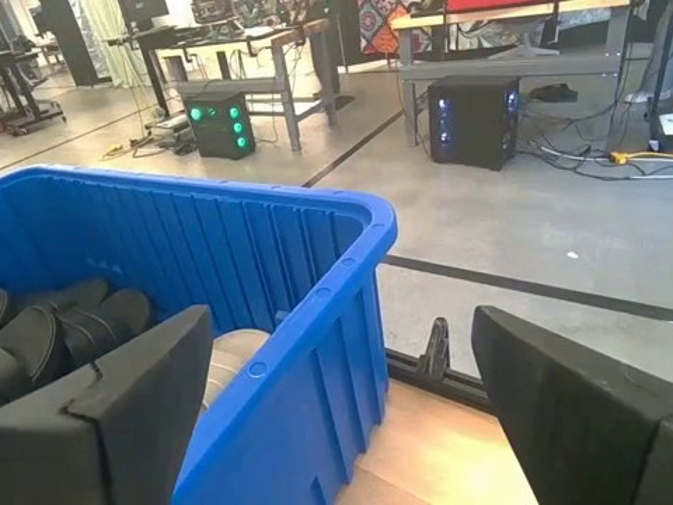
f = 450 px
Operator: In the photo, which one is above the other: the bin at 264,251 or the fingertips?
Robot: the bin at 264,251
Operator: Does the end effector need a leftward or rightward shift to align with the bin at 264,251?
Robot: left
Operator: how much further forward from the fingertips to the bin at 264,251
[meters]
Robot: roughly 0.317 meters
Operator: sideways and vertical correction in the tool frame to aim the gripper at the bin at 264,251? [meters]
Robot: 0.054 meters left and 0.101 meters down
